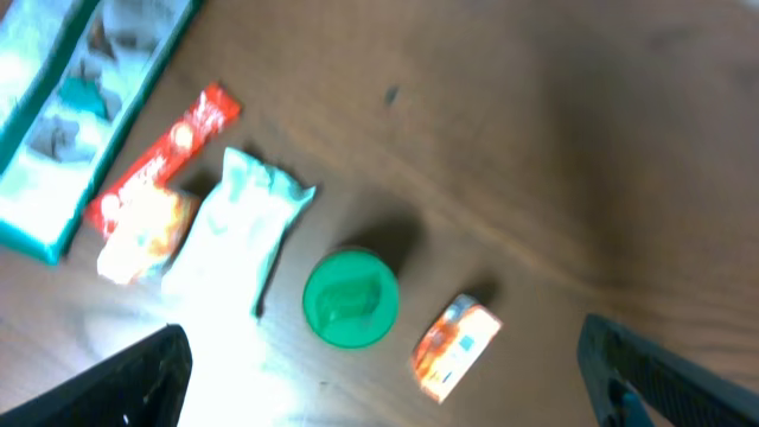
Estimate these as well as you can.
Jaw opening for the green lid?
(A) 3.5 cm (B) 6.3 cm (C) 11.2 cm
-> B
